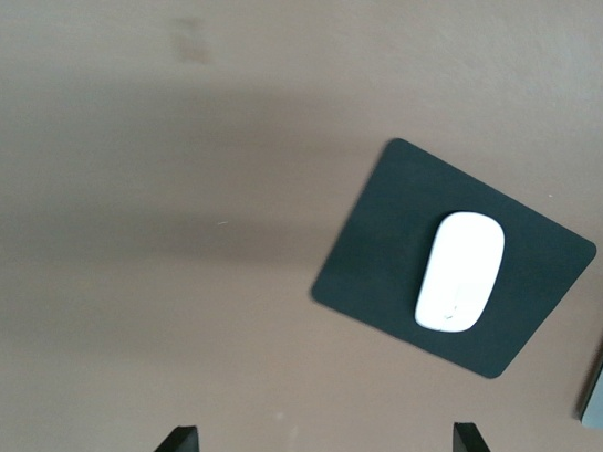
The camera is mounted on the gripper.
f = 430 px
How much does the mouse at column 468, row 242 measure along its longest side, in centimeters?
11.3 cm

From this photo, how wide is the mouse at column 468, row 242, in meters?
0.061 m

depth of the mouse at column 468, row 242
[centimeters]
35.8 cm

